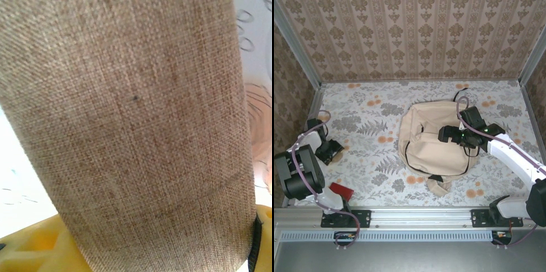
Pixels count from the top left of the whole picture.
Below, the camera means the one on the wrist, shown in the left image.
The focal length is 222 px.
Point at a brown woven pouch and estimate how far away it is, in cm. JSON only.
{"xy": [138, 130], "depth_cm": 5.6}
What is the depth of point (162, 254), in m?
0.070
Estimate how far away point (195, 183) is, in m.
0.065
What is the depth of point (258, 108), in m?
0.093
